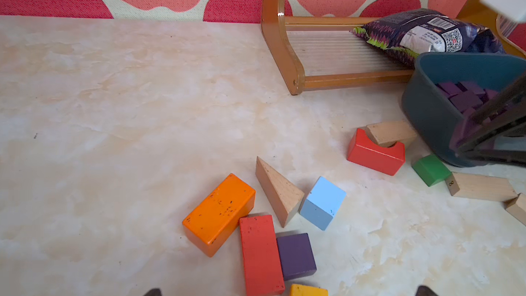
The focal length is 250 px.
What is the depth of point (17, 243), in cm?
19.3
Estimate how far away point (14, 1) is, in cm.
38.3
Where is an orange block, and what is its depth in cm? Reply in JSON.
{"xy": [210, 224], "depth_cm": 19.6}
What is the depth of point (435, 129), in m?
0.311
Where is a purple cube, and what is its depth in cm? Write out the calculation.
Pixel: (298, 263)
Edges: (280, 259), (312, 252)
Size in the image = sqrt((312 - 280)**2 + (259 - 252)**2) = 33 px
Real size ~ 2.8 cm
Depth = focal length * real size / size in the image = 250 * 2.8 / 33 = 21.2 cm
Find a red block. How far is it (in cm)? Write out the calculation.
Pixel: (369, 155)
Edges: (350, 143), (404, 161)
Size in the image = sqrt((404 - 350)**2 + (161 - 143)**2) = 57 px
Real size ~ 6.2 cm
Depth = focal length * real size / size in the image = 250 * 6.2 / 57 = 27.2 cm
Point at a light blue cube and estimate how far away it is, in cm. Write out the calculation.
Pixel: (323, 201)
Edges: (310, 221), (334, 185)
Size in the image = sqrt((334 - 310)**2 + (221 - 185)**2) = 43 px
Real size ~ 4.0 cm
Depth = focal length * real size / size in the image = 250 * 4.0 / 43 = 23.3 cm
